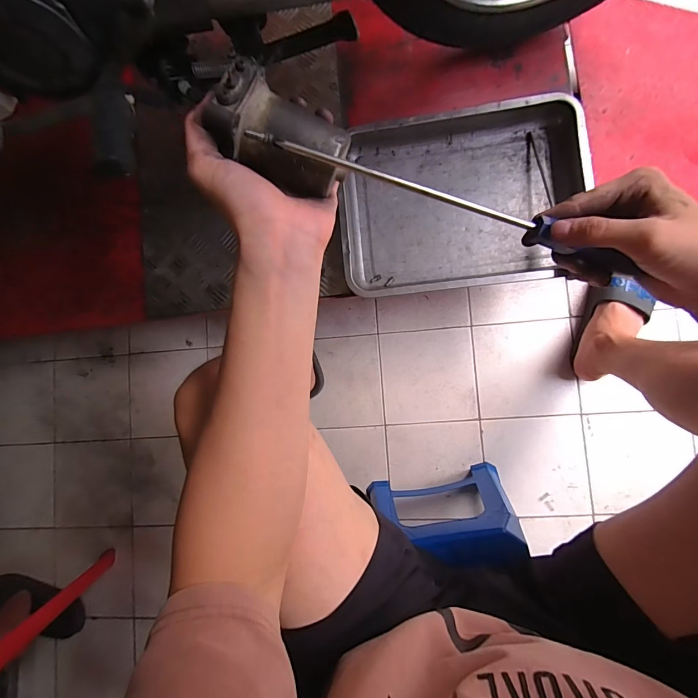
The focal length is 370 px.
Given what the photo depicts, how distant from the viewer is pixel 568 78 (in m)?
0.621

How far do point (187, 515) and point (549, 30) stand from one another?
2.815 feet

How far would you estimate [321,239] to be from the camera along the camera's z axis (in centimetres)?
24.9

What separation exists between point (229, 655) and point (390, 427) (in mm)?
613

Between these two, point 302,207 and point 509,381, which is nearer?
point 302,207

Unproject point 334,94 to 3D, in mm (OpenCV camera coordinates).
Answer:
(-26, -466, 670)

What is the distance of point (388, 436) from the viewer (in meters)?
0.793

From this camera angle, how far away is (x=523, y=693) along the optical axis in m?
0.238

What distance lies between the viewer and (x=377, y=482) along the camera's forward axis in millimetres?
786

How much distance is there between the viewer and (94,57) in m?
0.398

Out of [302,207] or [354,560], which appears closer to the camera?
[302,207]

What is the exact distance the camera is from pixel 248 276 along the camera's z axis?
0.778ft

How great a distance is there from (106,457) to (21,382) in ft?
1.050

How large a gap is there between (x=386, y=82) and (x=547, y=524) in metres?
0.904

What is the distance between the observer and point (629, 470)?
0.733m

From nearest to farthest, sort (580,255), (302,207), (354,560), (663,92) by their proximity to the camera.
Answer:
(302,207), (580,255), (354,560), (663,92)

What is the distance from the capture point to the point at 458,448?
30.50 inches

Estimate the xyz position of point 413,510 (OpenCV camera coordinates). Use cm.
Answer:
(13.6, 33.7, 76.4)

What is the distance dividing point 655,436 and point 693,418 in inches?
13.92

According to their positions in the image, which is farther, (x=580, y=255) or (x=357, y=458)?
(x=357, y=458)

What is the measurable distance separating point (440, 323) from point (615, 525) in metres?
0.486

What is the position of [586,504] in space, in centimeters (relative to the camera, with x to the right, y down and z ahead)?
(47.7, 31.1, 73.4)

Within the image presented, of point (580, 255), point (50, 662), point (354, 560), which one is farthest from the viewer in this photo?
point (50, 662)
